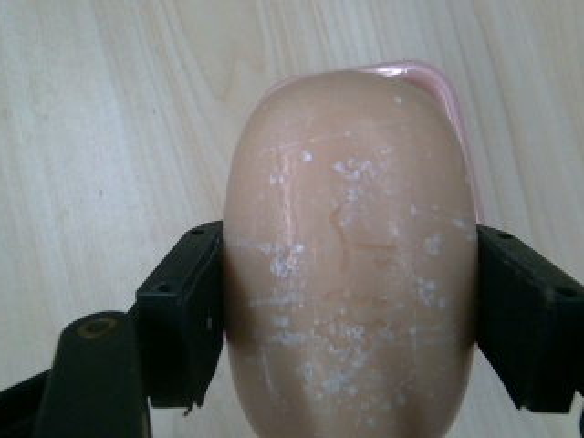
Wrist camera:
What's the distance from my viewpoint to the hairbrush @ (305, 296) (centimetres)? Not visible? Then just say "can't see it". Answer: can't see it
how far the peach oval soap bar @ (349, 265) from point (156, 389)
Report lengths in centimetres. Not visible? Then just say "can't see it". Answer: 3.9 centimetres
